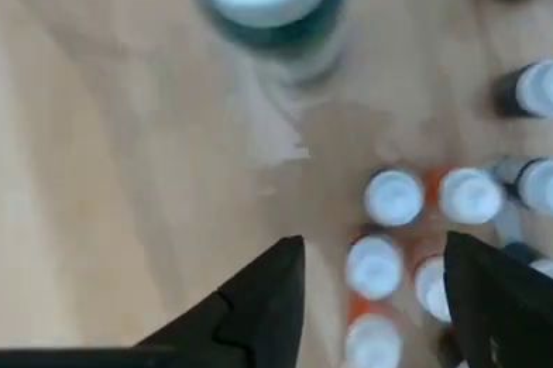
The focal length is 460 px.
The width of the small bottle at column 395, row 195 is 0.9 inches.
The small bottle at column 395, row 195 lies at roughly 6.6 inches from the camera.
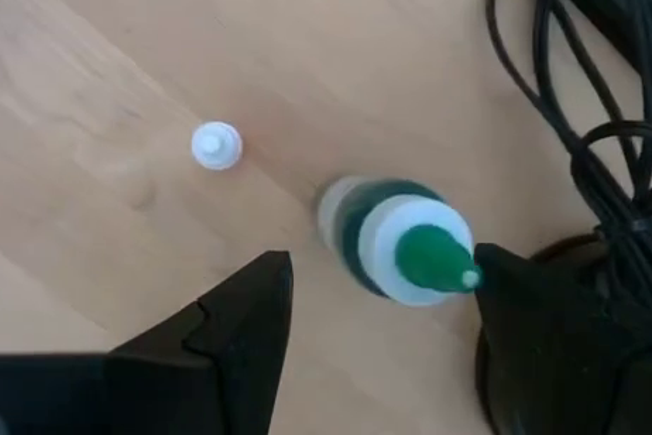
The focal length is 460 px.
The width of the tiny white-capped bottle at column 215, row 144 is 0.7 inches.
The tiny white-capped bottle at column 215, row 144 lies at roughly 6.0 inches from the camera.
